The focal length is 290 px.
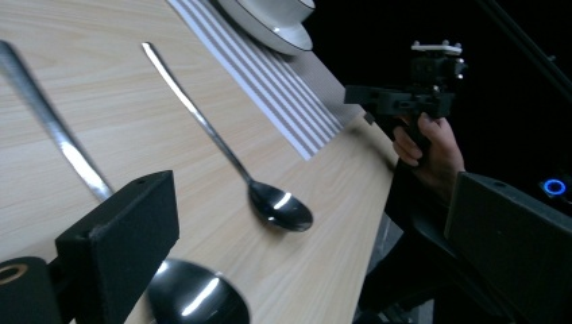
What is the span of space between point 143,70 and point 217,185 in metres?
0.100

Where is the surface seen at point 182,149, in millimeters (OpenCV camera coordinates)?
(-66, -8, 187)

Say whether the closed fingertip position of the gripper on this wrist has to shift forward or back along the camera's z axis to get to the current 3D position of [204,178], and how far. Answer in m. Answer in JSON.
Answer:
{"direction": "forward", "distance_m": 0.071}

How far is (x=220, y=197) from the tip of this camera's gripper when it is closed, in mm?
88

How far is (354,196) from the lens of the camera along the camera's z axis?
1.003 feet

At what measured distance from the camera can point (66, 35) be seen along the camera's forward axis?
0.589ft

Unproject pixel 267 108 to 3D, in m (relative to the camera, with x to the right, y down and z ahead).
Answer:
(-0.019, -0.054, 0.296)

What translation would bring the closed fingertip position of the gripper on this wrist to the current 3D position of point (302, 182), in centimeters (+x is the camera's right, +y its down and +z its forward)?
(0.5, 1.1, 14.3)

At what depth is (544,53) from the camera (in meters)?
0.965

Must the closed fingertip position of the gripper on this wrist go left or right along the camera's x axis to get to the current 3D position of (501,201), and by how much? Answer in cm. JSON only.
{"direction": "right", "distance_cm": 4.2}

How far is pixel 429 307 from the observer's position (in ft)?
4.496

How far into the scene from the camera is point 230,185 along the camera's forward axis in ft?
0.643

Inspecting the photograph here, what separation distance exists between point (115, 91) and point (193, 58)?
0.319 feet

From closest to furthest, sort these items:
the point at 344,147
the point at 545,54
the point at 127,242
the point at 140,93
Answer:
the point at 127,242
the point at 140,93
the point at 344,147
the point at 545,54

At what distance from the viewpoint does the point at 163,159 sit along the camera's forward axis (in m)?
0.172

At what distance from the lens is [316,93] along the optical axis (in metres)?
0.418

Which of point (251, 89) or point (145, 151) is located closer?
point (145, 151)

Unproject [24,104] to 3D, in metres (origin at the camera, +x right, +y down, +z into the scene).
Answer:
(-0.124, -0.027, 0.138)

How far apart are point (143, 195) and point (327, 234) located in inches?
7.32

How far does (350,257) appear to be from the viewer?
237 millimetres

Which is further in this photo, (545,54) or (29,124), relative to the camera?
(545,54)

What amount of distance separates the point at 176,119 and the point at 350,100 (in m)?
0.253

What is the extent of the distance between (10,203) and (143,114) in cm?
8.7

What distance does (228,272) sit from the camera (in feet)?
0.512

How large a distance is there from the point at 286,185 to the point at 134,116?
0.396 feet

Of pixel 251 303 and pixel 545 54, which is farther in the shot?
pixel 545 54

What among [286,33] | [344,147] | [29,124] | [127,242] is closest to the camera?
[127,242]
